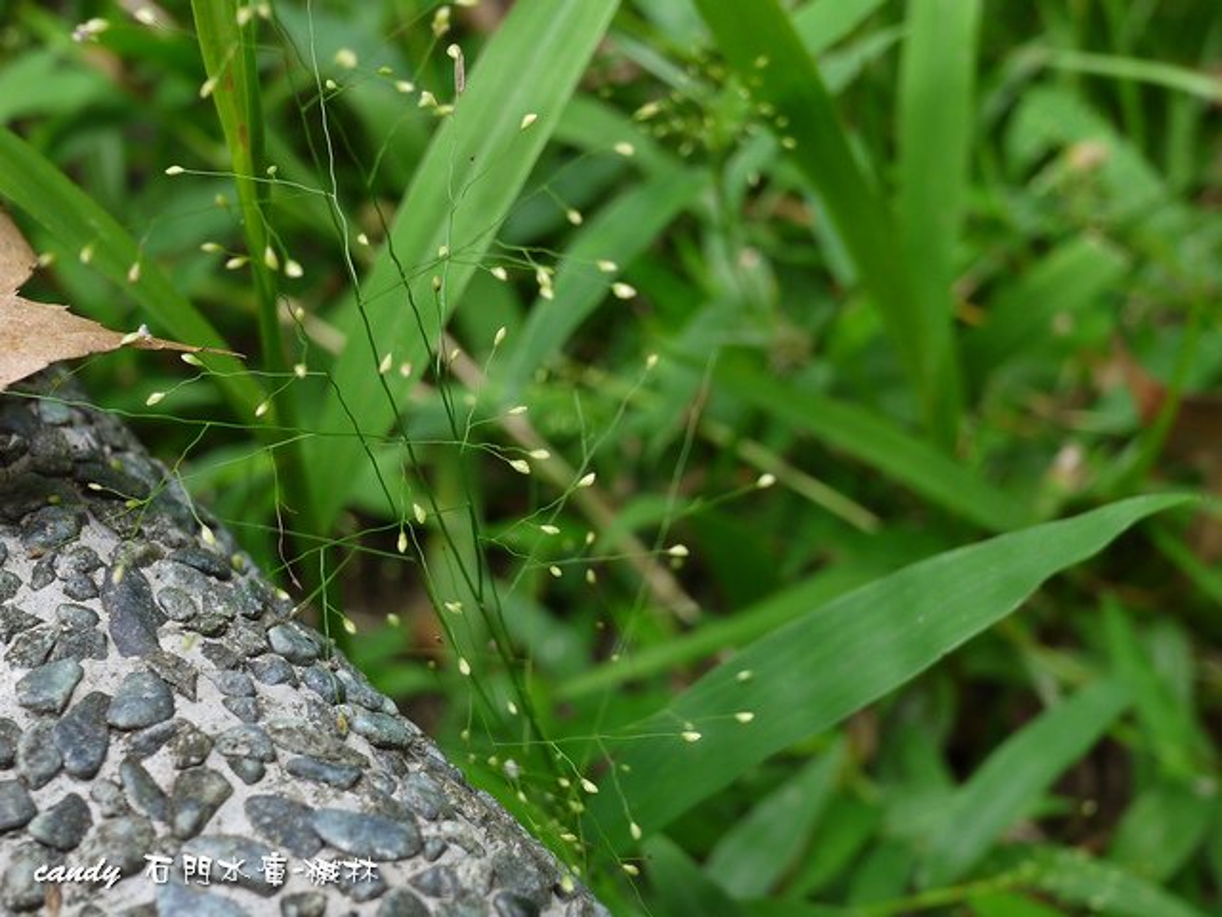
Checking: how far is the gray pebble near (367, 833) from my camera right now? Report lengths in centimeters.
27
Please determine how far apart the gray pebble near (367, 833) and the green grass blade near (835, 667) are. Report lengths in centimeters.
8
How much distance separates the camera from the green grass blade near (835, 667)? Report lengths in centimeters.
32
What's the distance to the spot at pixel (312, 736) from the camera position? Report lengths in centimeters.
28
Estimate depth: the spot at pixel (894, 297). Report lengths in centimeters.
39
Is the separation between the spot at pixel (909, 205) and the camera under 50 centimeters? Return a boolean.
True
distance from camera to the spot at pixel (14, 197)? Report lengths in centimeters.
30
